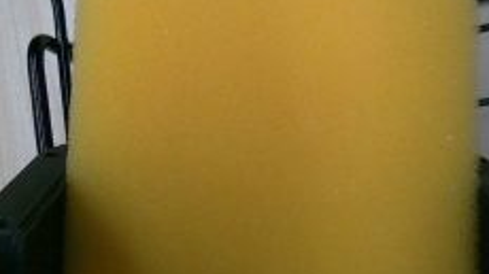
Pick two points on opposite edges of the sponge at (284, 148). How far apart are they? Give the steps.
Real span ≈ 6.5 cm
Edges: (69, 148), (475, 148)
Span in the image = 475 - 69 = 406 px
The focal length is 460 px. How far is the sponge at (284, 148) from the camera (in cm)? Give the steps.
Depth = focal length · real span / span in the image = 460 · 6.5 / 406 = 7.4 cm
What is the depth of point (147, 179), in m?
0.072
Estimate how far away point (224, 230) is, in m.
0.071
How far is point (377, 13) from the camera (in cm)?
7.1
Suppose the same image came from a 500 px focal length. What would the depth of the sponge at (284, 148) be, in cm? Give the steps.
Depth = focal length · real span / span in the image = 500 · 6.5 / 406 = 8.0 cm
